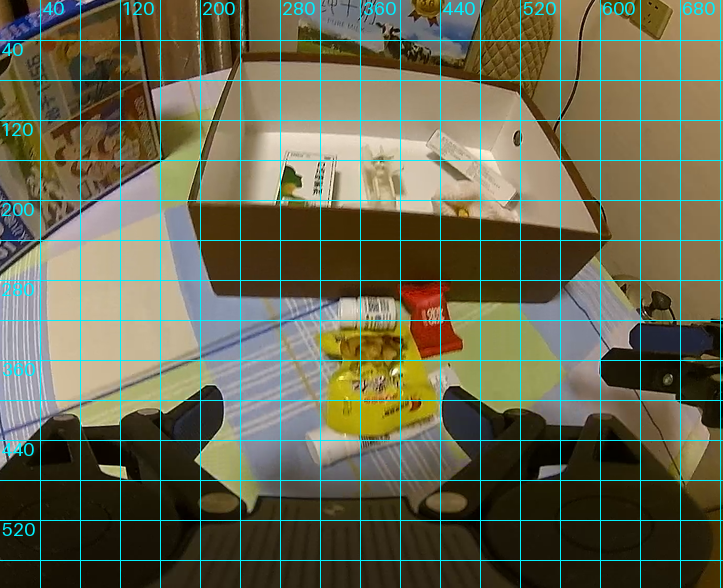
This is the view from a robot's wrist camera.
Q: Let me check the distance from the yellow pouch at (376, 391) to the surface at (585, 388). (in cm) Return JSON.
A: {"estimate_cm": 22.4}
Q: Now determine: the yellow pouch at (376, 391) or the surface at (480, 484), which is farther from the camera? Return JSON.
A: {"estimate": "yellow pouch at (376, 391)"}
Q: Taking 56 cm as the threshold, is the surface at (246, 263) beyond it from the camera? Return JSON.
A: {"estimate": false}
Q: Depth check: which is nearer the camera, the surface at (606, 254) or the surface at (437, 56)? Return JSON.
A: {"estimate": "surface at (437, 56)"}
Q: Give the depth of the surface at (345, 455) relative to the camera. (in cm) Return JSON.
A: {"estimate_cm": 26.3}
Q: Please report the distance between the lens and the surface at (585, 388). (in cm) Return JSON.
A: {"estimate_cm": 33.8}
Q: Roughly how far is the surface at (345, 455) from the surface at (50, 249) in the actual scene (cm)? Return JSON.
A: {"estimate_cm": 37.0}
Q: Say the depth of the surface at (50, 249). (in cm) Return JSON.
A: {"estimate_cm": 32.1}
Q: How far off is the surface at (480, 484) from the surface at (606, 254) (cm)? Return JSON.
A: {"estimate_cm": 99.3}
